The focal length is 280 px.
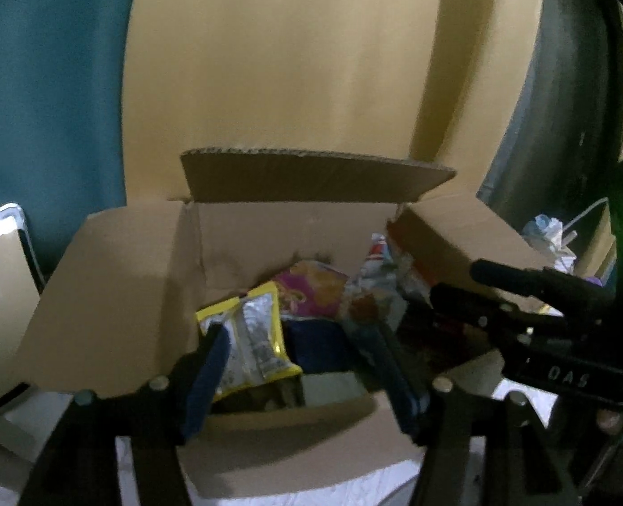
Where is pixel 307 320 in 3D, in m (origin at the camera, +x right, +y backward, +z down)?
(-0.003, -0.259, 0.064)

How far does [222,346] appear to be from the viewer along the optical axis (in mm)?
104

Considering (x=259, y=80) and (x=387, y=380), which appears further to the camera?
(x=259, y=80)

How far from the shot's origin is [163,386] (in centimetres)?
6.8

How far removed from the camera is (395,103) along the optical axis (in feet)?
0.96

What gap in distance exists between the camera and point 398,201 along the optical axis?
34.7 centimetres

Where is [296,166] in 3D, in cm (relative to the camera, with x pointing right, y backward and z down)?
(-1.2, -22.1, -7.2)

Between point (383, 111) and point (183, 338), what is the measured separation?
32.0 centimetres

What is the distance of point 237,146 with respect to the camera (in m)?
0.25

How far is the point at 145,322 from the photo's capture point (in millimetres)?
134

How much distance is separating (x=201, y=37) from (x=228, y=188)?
0.479 feet

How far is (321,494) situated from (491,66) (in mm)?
466

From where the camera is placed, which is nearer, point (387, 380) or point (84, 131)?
point (387, 380)

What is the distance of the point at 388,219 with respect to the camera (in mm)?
363

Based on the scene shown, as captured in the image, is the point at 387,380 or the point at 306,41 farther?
the point at 306,41

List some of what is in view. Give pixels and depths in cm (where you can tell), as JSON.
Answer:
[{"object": "cable", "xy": [585, 212]}, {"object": "yellow packet", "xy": [255, 339], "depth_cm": 20.8}, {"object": "open cardboard box", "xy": [120, 295], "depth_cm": 14.6}, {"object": "pink packet", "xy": [313, 290], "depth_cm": 29.8}]

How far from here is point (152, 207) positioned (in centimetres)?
24.3

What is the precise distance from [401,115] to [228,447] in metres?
0.37
